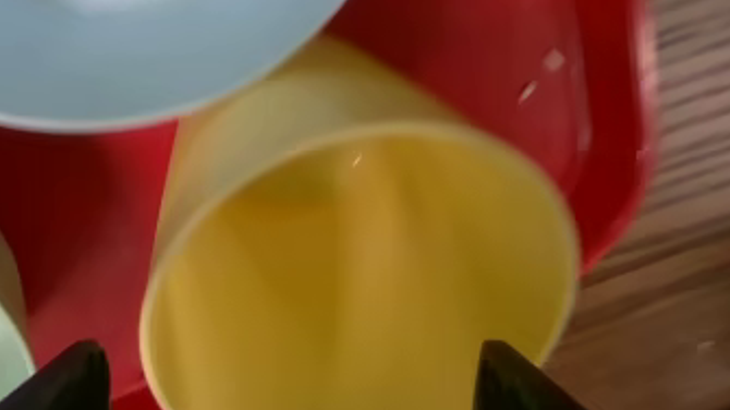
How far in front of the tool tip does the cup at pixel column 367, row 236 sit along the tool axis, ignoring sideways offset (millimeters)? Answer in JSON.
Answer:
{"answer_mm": 69}
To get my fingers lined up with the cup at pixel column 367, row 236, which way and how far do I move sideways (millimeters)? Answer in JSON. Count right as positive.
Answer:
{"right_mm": 17}
